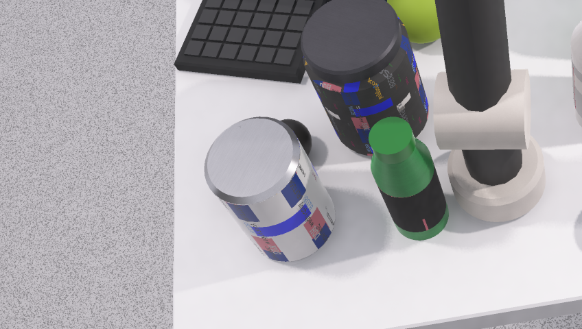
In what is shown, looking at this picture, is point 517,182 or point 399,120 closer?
point 399,120

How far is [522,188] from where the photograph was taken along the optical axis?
2.138ft

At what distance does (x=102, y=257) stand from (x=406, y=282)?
1.33m

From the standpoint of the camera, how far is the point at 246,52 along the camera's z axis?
82.1cm

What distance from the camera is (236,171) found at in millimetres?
642

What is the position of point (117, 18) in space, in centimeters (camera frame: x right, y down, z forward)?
(-44.4, -37.2, 226.5)

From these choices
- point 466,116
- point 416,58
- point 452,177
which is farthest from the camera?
point 416,58

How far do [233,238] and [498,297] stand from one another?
224mm

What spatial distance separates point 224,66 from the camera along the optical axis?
824 mm

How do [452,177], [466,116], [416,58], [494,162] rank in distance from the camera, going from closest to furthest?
[466,116], [494,162], [452,177], [416,58]

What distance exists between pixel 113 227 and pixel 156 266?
0.16 metres

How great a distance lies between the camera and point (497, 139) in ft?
1.94

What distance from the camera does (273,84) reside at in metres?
0.81

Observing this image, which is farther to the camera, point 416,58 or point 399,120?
point 416,58

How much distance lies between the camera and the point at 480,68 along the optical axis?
22.03 inches

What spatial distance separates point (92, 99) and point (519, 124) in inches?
66.77

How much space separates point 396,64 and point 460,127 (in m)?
0.09

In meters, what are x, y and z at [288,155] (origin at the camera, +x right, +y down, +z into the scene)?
(-0.002, -0.007, 0.636)

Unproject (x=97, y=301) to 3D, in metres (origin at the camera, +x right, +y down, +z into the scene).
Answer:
(-0.404, 0.288, 1.856)

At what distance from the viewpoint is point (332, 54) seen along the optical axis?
0.66 meters

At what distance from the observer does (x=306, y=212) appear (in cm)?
66.7

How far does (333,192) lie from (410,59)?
0.13 meters

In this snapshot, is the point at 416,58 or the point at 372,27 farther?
the point at 416,58
